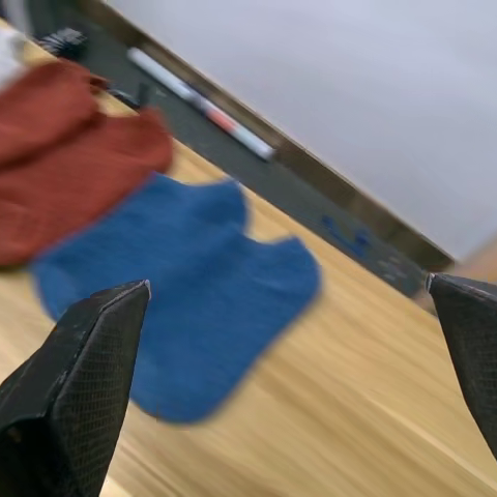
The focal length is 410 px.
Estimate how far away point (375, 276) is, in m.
0.34
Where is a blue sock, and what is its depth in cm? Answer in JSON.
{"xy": [229, 290], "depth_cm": 28.8}
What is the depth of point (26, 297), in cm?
24.7
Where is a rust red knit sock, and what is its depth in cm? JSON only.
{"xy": [20, 209], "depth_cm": 27.6}
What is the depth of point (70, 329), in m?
0.07
